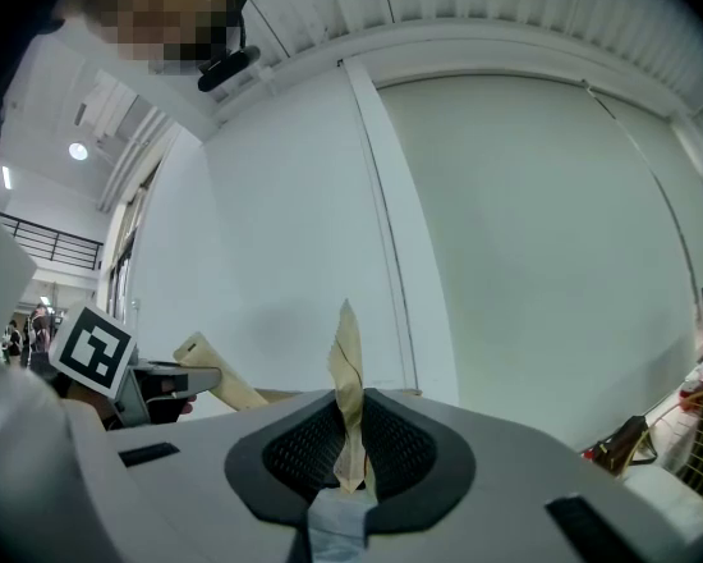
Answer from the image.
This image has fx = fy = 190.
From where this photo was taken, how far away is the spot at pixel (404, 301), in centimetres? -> 46.2 cm
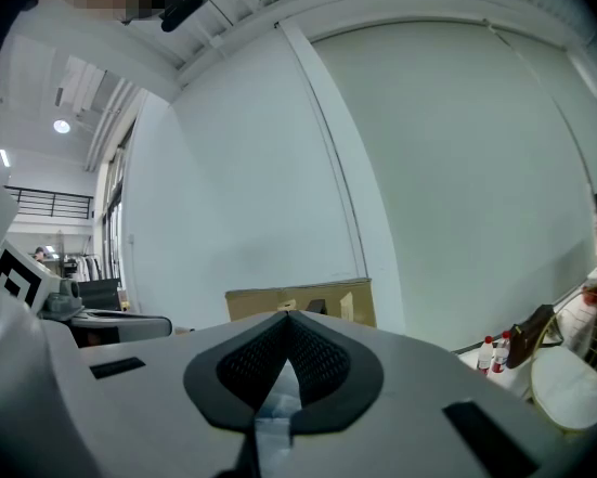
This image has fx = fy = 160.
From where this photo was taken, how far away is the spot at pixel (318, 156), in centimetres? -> 55.9 cm
